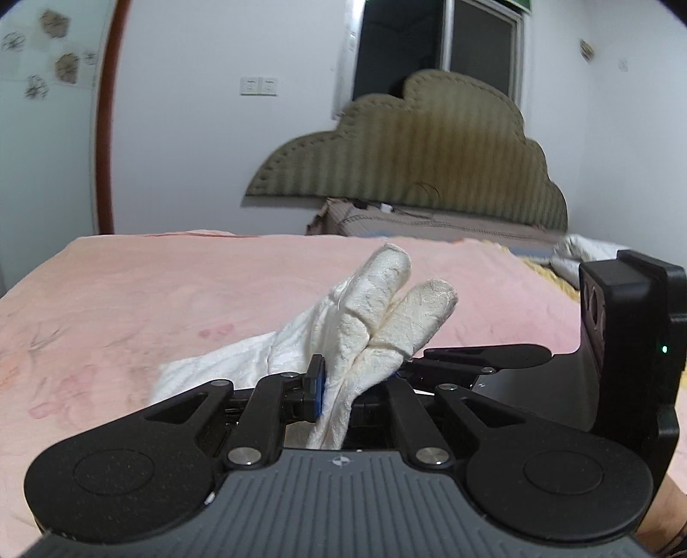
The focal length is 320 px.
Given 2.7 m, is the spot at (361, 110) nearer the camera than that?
yes

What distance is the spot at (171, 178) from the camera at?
approximately 1.35 m

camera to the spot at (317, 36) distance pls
approximately 1.22 m

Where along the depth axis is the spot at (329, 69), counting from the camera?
approximately 1.31 m

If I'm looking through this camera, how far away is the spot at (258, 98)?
approximately 1.29 m

